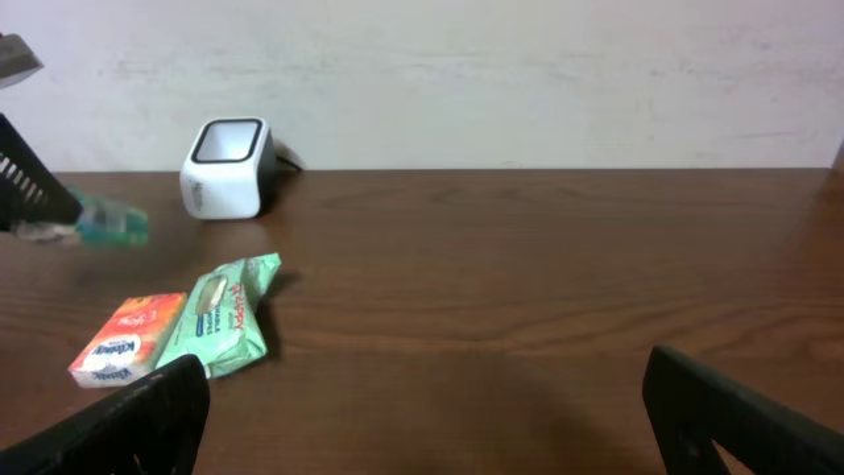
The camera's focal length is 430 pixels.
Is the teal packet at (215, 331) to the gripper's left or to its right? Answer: Left.
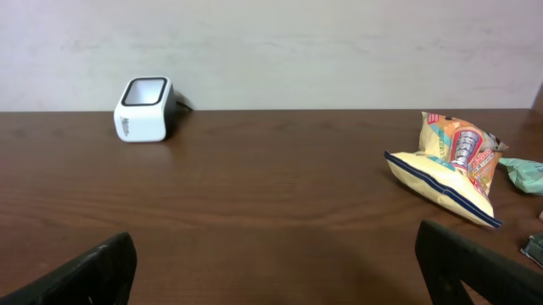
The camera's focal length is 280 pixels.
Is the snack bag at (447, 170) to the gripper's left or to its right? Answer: Right.
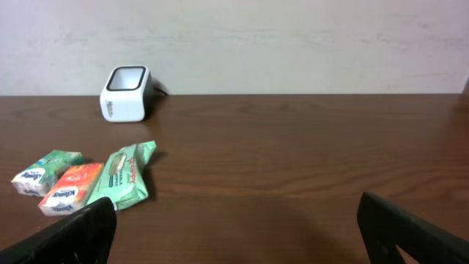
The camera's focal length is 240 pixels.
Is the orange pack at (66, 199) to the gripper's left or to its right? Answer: Left.
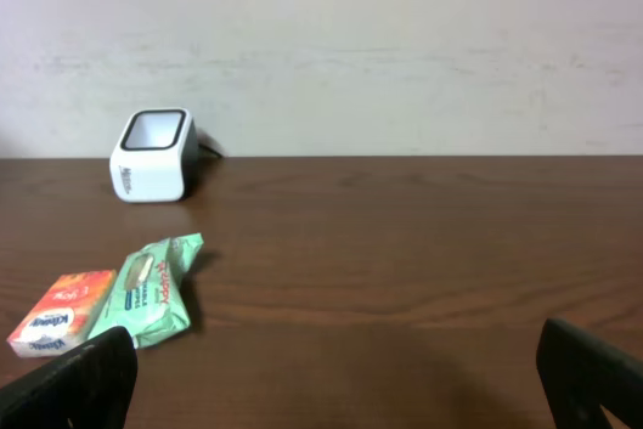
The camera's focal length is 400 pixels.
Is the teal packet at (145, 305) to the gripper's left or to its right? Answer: Left.
